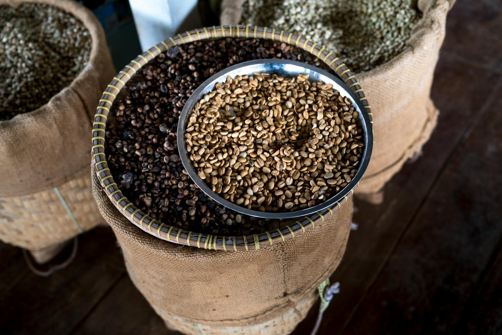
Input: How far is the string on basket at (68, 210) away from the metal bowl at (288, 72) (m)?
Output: 0.508 m
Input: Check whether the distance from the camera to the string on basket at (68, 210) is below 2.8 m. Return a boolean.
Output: True
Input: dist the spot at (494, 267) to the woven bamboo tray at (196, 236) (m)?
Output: It comes to 0.762 m.
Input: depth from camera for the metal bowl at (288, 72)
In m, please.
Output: That's 1.055 m.
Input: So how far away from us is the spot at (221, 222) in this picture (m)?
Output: Its depth is about 0.933 m.
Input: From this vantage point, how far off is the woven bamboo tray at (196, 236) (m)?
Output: I'd say 0.892 m.
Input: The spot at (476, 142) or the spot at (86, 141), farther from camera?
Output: The spot at (476, 142) is farther.
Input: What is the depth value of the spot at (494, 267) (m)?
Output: Estimated at 1.352 m.
